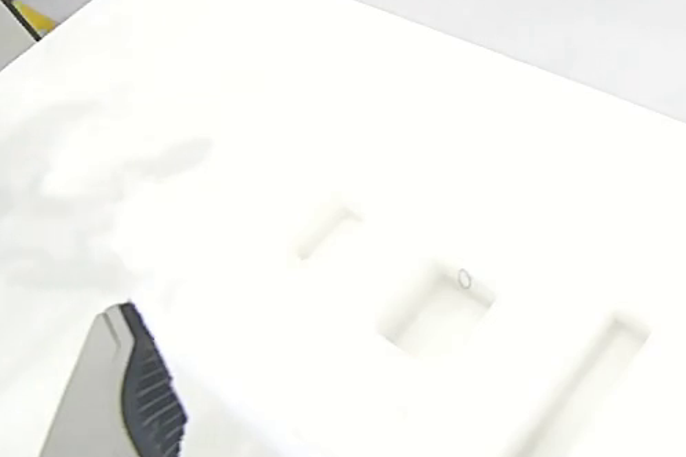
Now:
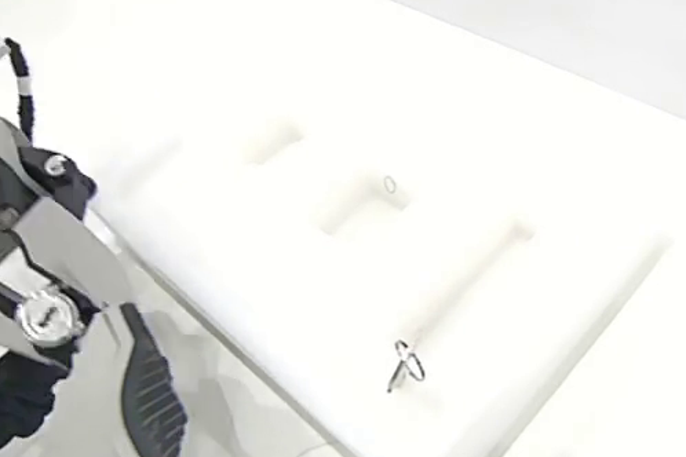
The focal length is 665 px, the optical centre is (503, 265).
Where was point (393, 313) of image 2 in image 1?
[489, 442]
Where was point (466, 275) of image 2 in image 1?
[566, 394]
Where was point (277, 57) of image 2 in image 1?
[326, 109]
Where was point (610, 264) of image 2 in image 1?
out of view
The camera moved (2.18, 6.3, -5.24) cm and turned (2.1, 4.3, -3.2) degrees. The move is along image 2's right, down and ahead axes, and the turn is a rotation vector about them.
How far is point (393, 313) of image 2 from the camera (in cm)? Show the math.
Same point in image 1: (489, 442)
Lens distortion: small
Without the rotation = (489, 442) rotated by (-2.1, -4.3, 3.2) degrees = (428, 467)
Parallax in y = 467 - 313 = 154 px
Pixels from centre = 467 - 265 = 202 px
Depth = (focal length * move down - pixels from centre * move ahead) / parallax = (665 * 6.3 - 202 * (-5.24)) / 154 = (4189.5 - (-1058.48)) / 154 = 5247.98 / 154 = 34.1 cm
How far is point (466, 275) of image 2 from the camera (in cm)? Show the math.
Same point in image 1: (566, 394)
Lens distortion: small
Without the rotation = (566, 394) rotated by (-2.1, -4.3, 3.2) degrees = (508, 421)
Parallax in y = 421 - 275 = 146 px
Pixels from centre = 421 - 265 = 156 px
Depth = (focal length * move down - pixels from centre * move ahead) / parallax = (665 * 6.3 - 156 * (-5.24)) / 146 = (4189.5 - (-817.44)) / 146 = 5006.94 / 146 = 34.3 cm
